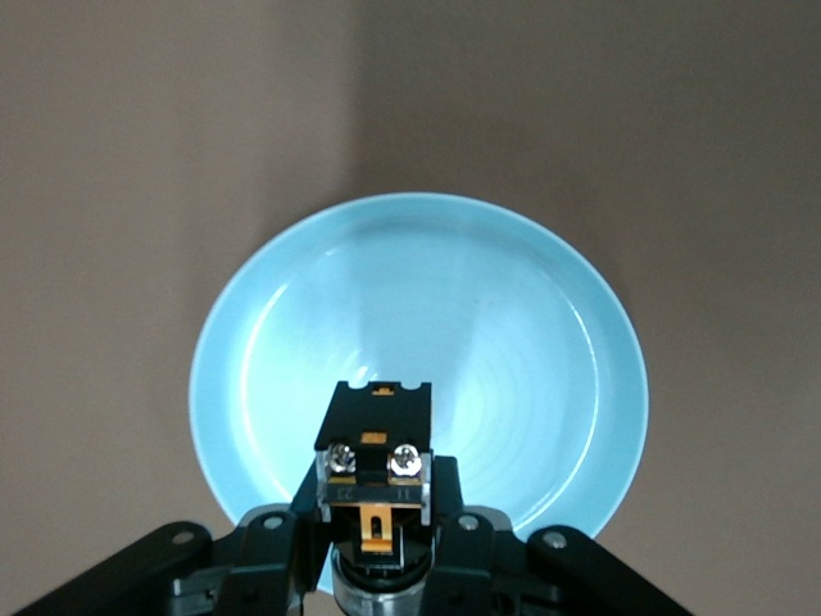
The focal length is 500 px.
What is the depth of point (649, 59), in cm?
17.9
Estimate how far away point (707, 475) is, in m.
0.224
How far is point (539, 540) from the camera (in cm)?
10.9
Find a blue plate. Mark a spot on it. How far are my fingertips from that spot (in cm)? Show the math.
Where the fingertips would meet: at (383, 501), depth ≈ 16.4 cm
Blue plate: at (449, 291), depth ≈ 19.7 cm
Ahead = object depth − fingertip depth = 19.7 − 16.4 = 3.3 cm
Right of the fingertips ≈ 2.4 cm
Down from the fingertips ≈ -7.1 cm
Straight-line distance = √(ahead² + right² + down²) = √(3.3² + 2.4² + (-7.1)²) = 8.2 cm
